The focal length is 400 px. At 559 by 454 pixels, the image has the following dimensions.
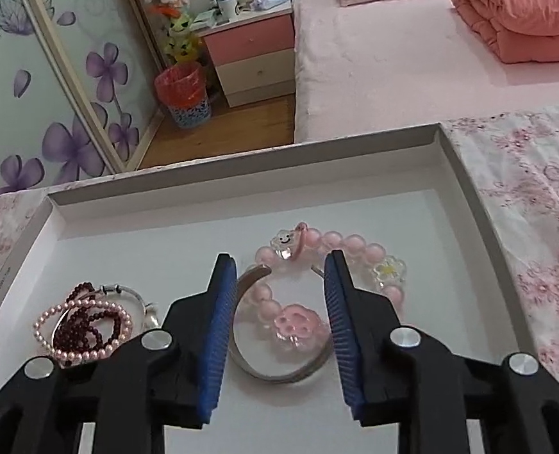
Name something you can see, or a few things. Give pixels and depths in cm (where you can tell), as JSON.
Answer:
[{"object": "pink pearl bracelet", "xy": [51, 339]}, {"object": "wide silver bangle", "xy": [275, 367]}, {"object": "pink bead bracelet", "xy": [346, 246]}, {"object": "shallow white tray", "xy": [468, 198], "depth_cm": 20.5}]

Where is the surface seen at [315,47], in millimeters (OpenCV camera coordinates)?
(121, -600, 1232)

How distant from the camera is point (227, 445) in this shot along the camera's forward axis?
16.8 cm

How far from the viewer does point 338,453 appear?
153mm

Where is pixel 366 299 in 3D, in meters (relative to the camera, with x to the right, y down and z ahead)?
(0.022, 0.019, 0.098)

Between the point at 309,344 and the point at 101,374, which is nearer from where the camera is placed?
the point at 101,374

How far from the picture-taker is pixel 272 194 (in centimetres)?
28.0

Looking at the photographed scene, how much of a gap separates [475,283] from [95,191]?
286mm

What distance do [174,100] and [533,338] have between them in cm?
195.8

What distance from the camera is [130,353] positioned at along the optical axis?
0.248 ft

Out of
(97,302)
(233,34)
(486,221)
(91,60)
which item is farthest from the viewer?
(233,34)

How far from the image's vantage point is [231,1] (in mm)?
1712

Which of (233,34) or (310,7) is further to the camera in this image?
(233,34)

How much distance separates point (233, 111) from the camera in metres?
1.987

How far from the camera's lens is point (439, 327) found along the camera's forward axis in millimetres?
182

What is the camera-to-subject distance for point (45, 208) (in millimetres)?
304

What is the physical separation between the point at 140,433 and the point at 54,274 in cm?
27.6

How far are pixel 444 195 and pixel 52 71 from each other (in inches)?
61.86
